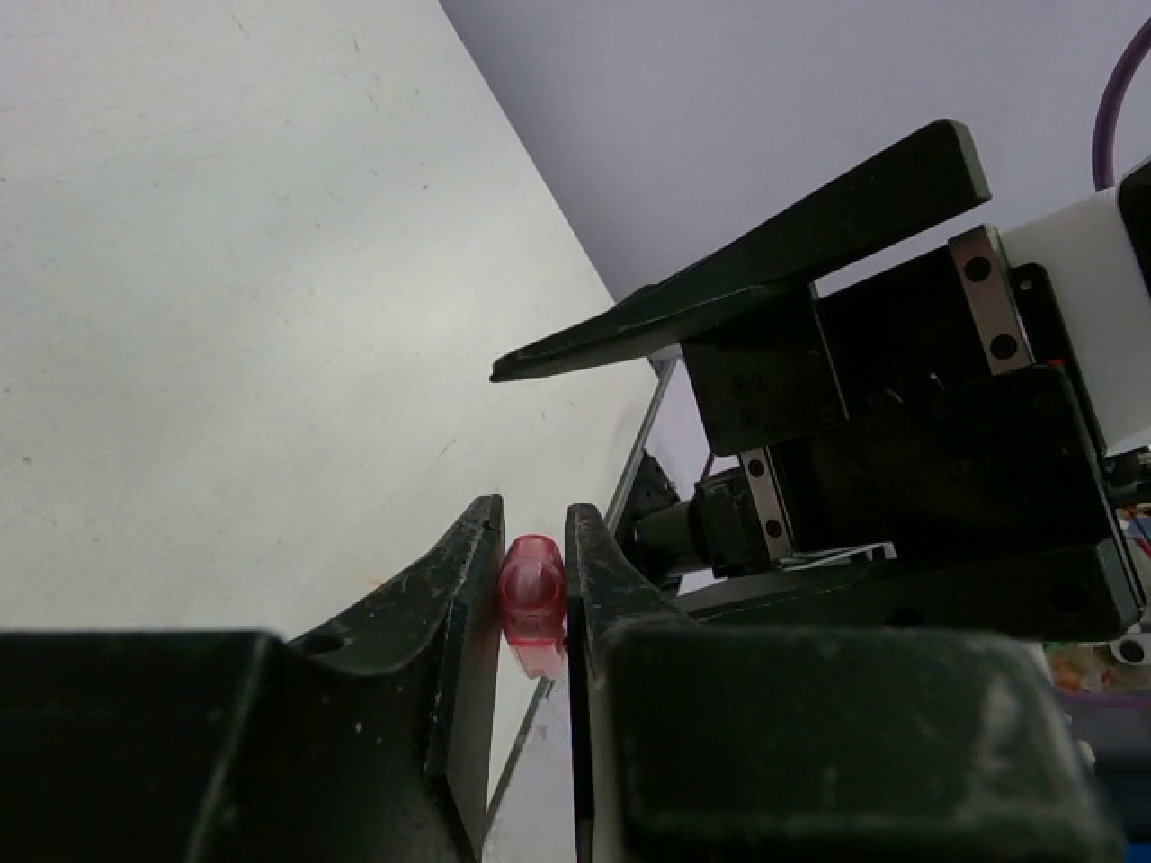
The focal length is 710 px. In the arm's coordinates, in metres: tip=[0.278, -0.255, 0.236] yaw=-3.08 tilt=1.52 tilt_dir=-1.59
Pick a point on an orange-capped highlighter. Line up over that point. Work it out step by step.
Orange-capped highlighter: at (533, 597)
Going straight down, the gripper lands at: (77, 679)
Gap right in the image ≈ -0.010 m, ignoring height (the point only appears right of the landing spot because of the viewpoint)
Gap up in the image ≈ -0.023 m, ignoring height (the point only appears above the landing spot because of the viewpoint)
Image right, in the arm's axes = (cos(yaw), sin(yaw)) = (cos(-3.08), sin(-3.08)) = (-0.998, -0.062)
Image up, in the arm's axes = (-sin(yaw), cos(yaw)) = (0.062, -0.998)
Move = gap right × image right + gap up × image up = -0.010 × (-0.998, -0.062) + (-0.023) × (0.062, -0.998) = (0.009, 0.024) m
Target = tip + move = (0.278, -0.255) + (0.009, 0.024) = (0.287, -0.231) m
Length of the move = √(0.009² + 0.024²) = 0.026 m
Lined up to begin with (within 0.02 m)? 0.026 ≥ 0.02, so no
